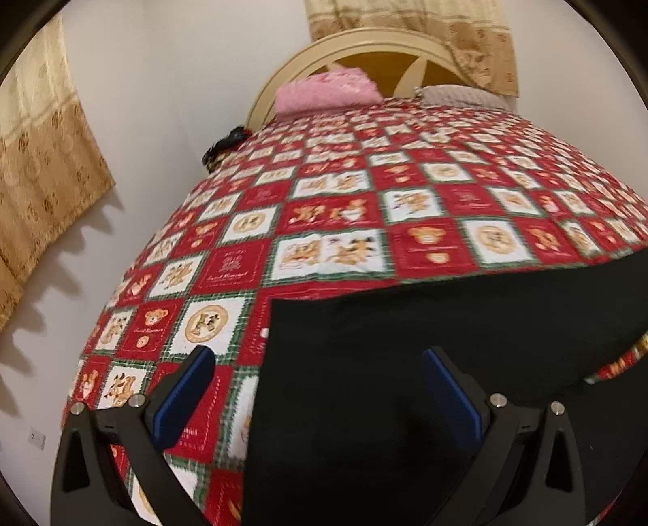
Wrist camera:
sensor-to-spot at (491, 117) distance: 30 in.
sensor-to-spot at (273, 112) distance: 55 in.
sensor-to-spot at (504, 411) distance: 2 in.
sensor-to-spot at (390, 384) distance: 6 in.
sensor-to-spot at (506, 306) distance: 7 in.
